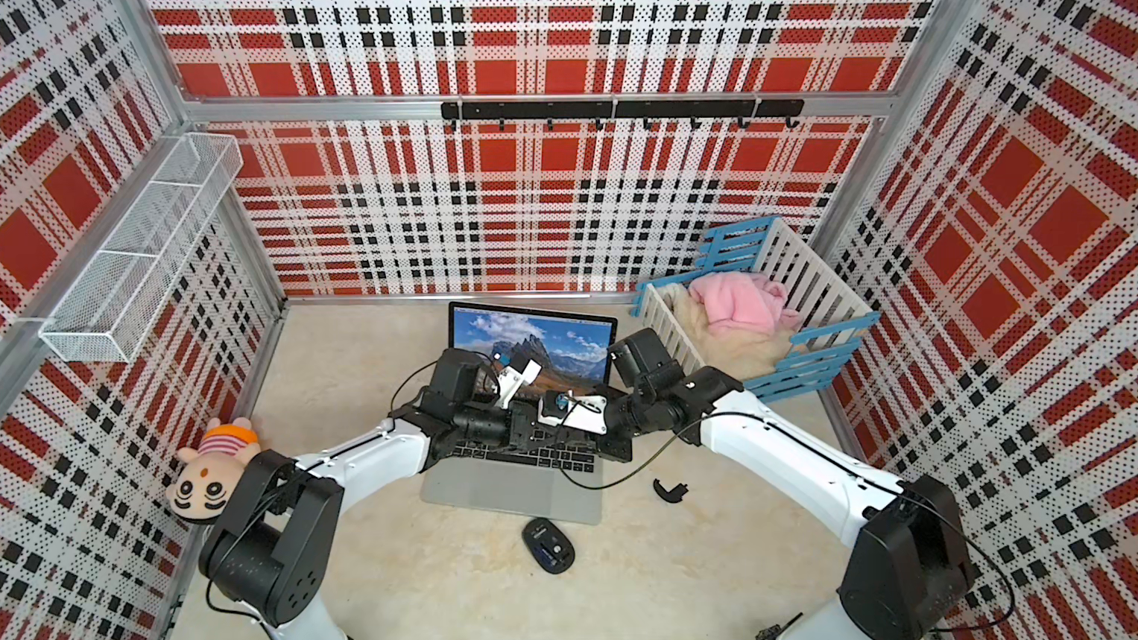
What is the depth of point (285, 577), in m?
0.46
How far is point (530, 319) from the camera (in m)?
0.96
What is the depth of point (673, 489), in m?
0.94
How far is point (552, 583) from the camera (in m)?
0.85
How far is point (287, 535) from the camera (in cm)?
46.8
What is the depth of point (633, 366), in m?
0.68
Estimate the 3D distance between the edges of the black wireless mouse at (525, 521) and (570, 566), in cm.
9.7
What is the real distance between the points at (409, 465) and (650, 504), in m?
0.48
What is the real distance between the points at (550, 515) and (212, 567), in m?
0.55
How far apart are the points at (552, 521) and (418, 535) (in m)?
0.22
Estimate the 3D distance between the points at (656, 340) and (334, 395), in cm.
66.5
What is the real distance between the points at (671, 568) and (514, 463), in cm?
30.8
